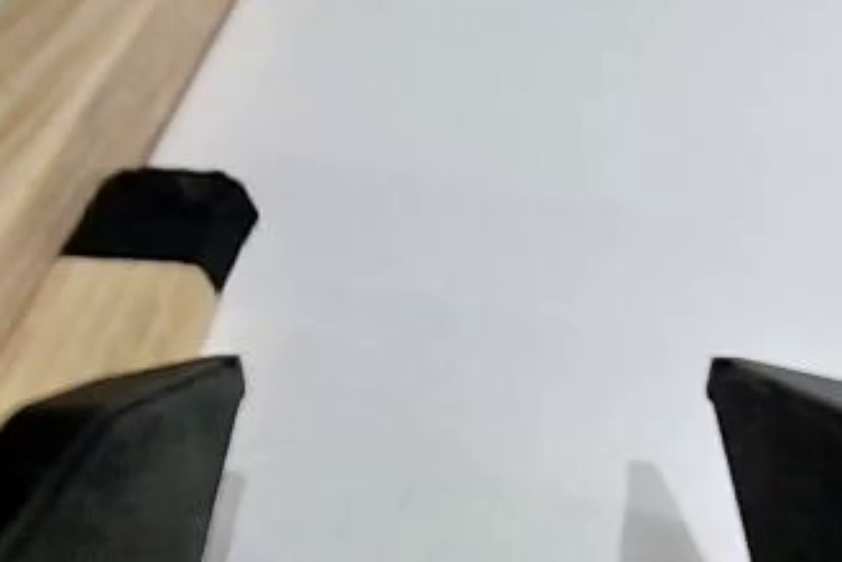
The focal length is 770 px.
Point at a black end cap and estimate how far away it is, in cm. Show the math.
Location: (162, 220)
Opposite edges: (91, 202), (245, 238)
Size in pixels = sqrt((245 - 91)**2 + (238 - 202)**2) = 158 px
Actual size ~ 2.7 cm
Depth = focal length * actual size / size in pixels = 770 * 2.7 / 158 = 13.2 cm
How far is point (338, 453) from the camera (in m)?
0.115
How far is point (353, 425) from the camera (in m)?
0.117
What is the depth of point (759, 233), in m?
0.132
